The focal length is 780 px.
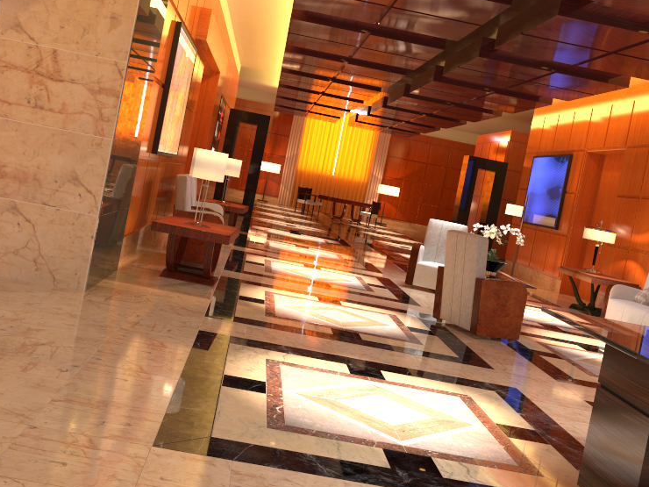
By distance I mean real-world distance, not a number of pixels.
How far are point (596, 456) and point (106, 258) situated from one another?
14.2 feet

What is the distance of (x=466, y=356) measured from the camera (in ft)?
21.3

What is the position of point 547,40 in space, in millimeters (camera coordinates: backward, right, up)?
(-8969, 2587, 2349)

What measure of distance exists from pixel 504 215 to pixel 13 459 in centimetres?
1939

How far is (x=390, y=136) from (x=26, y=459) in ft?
92.7

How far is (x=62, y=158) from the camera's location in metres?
5.85

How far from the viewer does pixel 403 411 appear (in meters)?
4.47

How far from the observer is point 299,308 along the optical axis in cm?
718

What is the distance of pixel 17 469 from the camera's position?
272 centimetres

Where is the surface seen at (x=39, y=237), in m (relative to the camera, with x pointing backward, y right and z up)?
(-5.89, -2.19, 0.05)

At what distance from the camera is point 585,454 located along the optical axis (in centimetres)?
379

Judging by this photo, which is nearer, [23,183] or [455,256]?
[23,183]

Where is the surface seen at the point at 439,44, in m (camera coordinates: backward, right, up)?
(-10.60, 1.59, 2.74)

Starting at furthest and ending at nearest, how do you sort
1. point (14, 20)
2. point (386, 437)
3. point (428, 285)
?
point (428, 285) > point (14, 20) > point (386, 437)

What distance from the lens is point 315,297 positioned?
8.07 m

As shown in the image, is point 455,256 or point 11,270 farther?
point 455,256

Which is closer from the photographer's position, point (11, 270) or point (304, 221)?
point (11, 270)

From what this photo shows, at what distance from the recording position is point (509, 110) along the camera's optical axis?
50.6ft

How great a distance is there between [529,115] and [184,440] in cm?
2058

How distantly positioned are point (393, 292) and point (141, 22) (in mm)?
4961

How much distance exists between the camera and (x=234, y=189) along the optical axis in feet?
98.8

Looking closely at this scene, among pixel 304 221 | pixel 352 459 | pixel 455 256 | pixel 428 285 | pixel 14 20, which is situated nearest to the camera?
pixel 352 459

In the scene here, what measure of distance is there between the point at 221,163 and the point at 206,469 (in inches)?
182
